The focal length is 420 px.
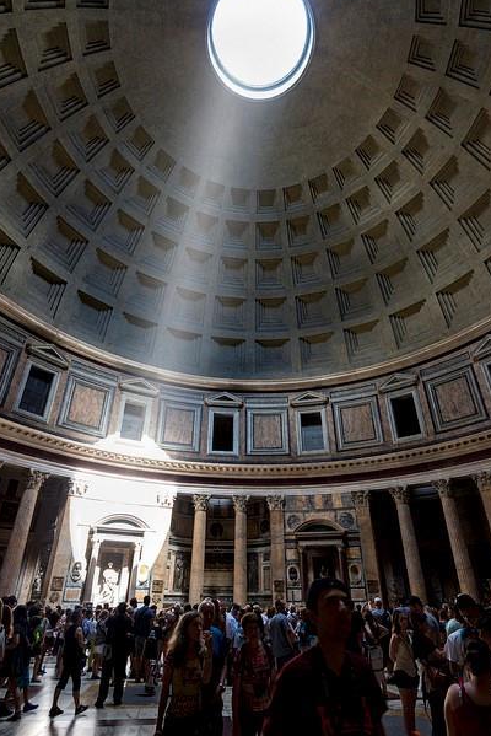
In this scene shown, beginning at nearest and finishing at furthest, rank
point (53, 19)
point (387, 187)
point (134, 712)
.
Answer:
point (134, 712) → point (53, 19) → point (387, 187)

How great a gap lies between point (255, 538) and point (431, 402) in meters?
12.3

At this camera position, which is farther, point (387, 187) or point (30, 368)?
point (387, 187)

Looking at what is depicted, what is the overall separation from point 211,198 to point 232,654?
2411 centimetres

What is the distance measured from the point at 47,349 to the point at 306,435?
1478cm

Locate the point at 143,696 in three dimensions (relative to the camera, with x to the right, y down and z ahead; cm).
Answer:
(-231, 739, 960)

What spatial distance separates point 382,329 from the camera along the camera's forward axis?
25383mm

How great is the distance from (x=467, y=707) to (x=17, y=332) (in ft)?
70.9

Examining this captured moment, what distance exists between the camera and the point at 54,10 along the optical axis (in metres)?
18.0

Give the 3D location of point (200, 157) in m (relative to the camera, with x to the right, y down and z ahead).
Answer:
(-2.65, -12.50, 24.83)

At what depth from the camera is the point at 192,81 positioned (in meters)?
22.4

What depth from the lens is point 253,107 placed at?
23579mm

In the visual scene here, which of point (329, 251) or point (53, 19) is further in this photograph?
point (329, 251)

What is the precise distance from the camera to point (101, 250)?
79.8ft

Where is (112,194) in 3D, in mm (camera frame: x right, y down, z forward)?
(-7594, -9893, 23919)

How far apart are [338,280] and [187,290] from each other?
31.8ft

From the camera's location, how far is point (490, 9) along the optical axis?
17804mm

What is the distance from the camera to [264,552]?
22972mm

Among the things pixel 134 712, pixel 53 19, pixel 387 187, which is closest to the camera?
pixel 134 712

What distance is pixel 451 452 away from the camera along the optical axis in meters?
20.2

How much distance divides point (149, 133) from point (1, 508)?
22.2 meters

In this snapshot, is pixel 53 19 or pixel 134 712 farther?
pixel 53 19

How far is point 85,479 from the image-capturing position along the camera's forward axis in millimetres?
20204
